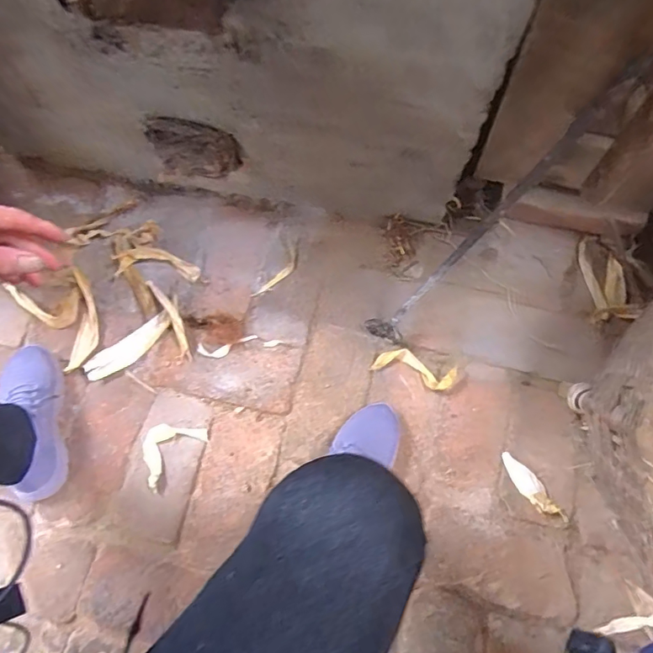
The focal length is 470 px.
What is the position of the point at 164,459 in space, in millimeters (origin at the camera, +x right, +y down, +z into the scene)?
(-257, 210, 752)

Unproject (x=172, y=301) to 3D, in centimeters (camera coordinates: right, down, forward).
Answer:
(-26.2, -4.2, 80.4)

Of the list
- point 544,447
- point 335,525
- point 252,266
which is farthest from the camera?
point 252,266

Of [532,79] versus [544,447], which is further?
[544,447]

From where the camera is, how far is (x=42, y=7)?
0.58 m

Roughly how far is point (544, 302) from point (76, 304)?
2.648ft

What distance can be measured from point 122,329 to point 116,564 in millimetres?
372

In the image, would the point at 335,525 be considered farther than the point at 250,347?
No

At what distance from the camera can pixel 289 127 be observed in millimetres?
680

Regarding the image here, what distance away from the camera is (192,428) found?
29.80 inches

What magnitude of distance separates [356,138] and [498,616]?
71.7 centimetres

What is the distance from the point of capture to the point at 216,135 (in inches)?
28.44

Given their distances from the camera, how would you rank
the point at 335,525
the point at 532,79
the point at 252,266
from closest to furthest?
the point at 335,525 < the point at 532,79 < the point at 252,266

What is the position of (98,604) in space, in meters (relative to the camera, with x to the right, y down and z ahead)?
(-0.341, 0.415, 0.707)

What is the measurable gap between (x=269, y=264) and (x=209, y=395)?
9.79 inches

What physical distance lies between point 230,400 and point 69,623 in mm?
395

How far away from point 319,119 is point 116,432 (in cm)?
57.8

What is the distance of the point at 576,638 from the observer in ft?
1.13

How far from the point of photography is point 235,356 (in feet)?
2.62

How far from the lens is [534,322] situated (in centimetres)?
79.0

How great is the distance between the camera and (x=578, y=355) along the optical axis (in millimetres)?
769

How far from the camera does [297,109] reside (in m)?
0.64
